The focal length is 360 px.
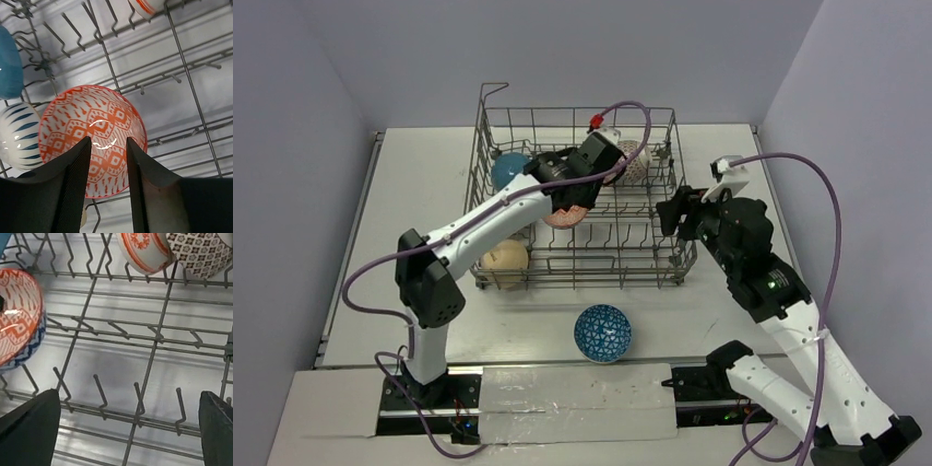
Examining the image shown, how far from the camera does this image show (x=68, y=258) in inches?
21.67

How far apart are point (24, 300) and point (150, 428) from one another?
20.2cm

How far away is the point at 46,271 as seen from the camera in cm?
54.6

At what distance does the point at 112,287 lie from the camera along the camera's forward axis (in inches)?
19.97

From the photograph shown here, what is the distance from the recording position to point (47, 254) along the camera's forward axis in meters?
0.563

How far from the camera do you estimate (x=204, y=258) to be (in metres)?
0.392

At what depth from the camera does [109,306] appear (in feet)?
1.640

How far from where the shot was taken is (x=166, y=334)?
45.9 cm

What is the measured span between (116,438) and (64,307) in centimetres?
20.4

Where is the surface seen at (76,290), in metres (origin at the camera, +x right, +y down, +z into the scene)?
(-0.055, -0.083, 0.515)

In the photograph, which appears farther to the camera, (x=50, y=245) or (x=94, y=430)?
(x=50, y=245)

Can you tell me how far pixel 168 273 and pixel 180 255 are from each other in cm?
9.1

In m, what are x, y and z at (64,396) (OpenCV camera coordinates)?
(-0.067, 0.060, 0.467)

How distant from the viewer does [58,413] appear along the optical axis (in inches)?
6.01

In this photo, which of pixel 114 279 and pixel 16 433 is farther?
pixel 114 279

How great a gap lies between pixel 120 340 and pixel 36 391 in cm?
12.7

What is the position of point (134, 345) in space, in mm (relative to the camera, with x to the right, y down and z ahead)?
(23, -6, 455)

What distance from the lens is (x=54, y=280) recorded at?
542 mm

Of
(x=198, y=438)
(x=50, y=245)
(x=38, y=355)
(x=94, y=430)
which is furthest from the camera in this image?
(x=50, y=245)

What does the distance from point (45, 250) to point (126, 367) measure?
0.791 feet

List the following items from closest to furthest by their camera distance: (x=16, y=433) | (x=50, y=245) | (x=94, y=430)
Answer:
(x=16, y=433), (x=94, y=430), (x=50, y=245)

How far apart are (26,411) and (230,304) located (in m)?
0.369
